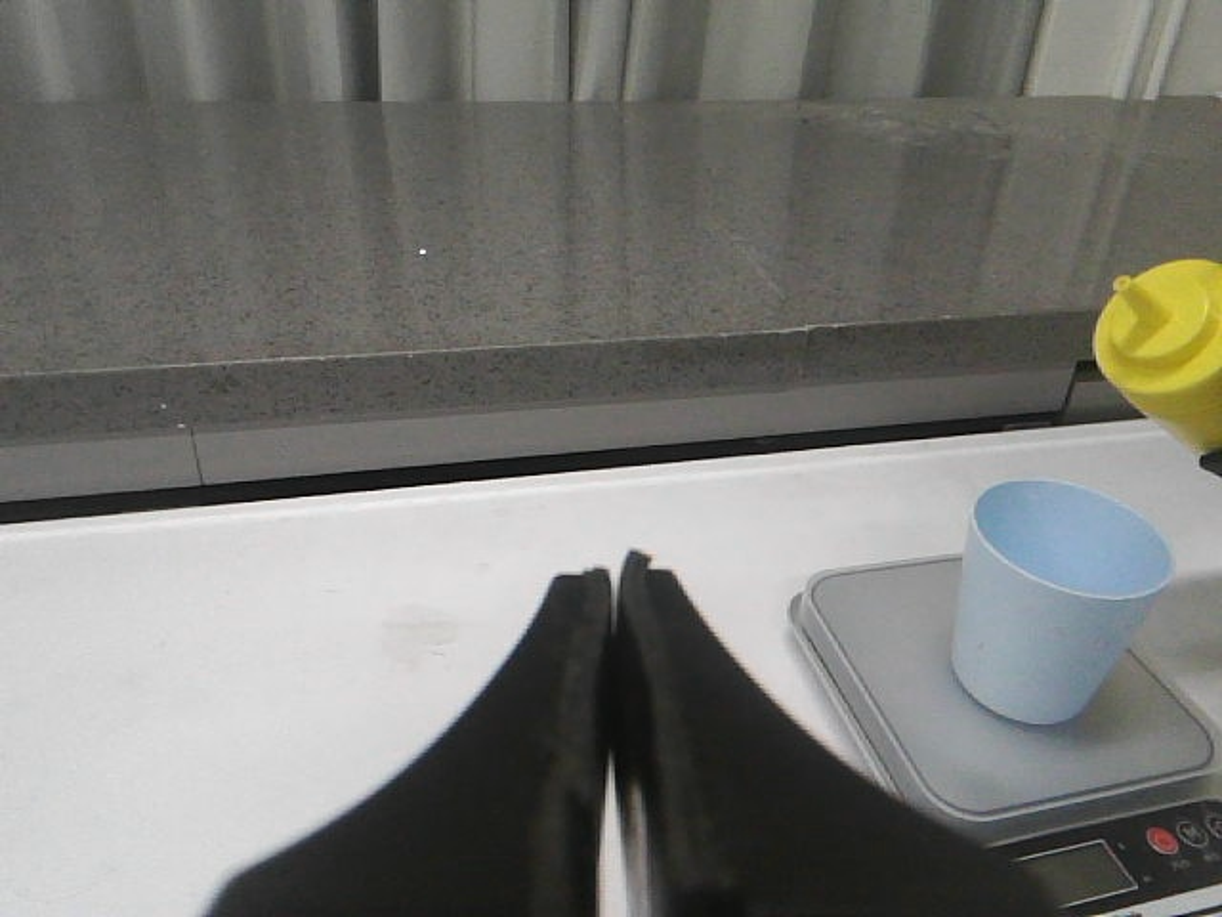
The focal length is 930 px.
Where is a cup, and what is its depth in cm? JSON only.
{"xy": [1054, 621], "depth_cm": 35.6}
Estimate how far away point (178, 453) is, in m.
0.55
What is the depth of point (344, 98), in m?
1.04
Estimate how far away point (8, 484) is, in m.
0.54
